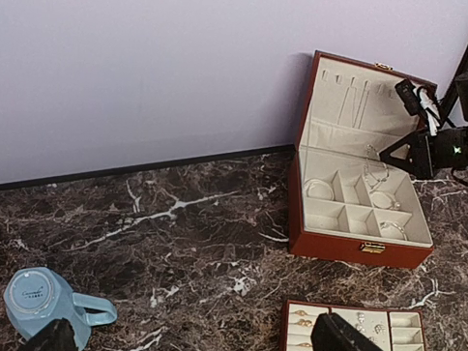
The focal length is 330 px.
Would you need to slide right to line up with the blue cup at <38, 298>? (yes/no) no
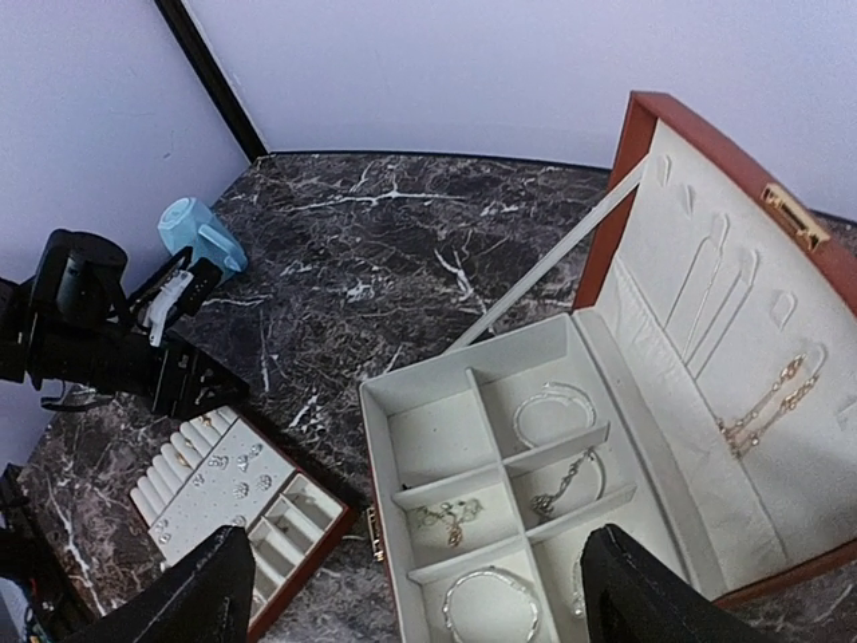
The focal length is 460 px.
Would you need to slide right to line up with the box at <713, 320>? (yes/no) yes
